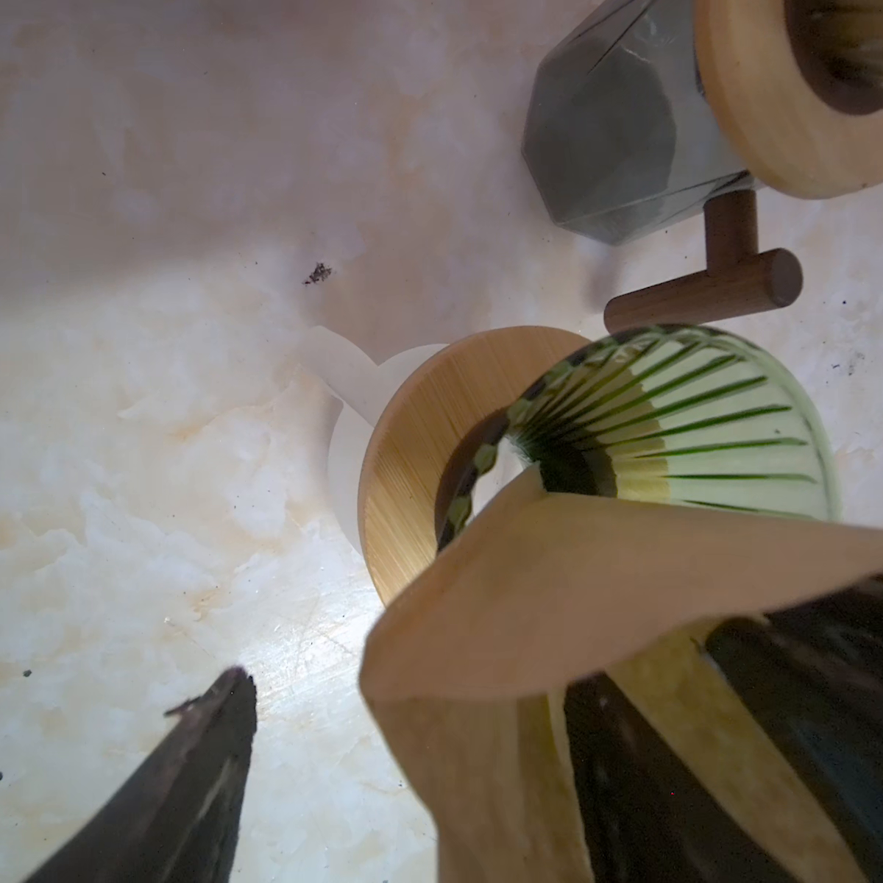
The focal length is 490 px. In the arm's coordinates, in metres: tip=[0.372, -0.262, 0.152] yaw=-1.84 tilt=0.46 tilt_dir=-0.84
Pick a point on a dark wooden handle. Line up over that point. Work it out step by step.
Dark wooden handle: pixel (759, 283)
Going straight down, the gripper lands at: (323, 511)
Offset right in the picture ~ 0.139 m
Offset up in the picture ~ 0.087 m
Picture right, in the arm's axes = (cos(yaw), sin(yaw)) = (cos(-1.84), sin(-1.84)) = (-0.266, -0.964)
Picture up, in the arm's axes = (-sin(yaw), cos(yaw)) = (0.964, -0.266)
Move = offset right * picture right + offset up * picture up = 0.139 * (-0.266, -0.964) + 0.087 * (0.964, -0.266) = (0.047, -0.157) m
Goal = tip + move = (0.372, -0.262) + (0.047, -0.157) = (0.419, -0.419) m
Distance to move = sqrt(0.047**2 + (-0.157)**2) = 0.164 m
Lined up to begin with (within 0.02 m)? 0.164 >= 0.02, so no
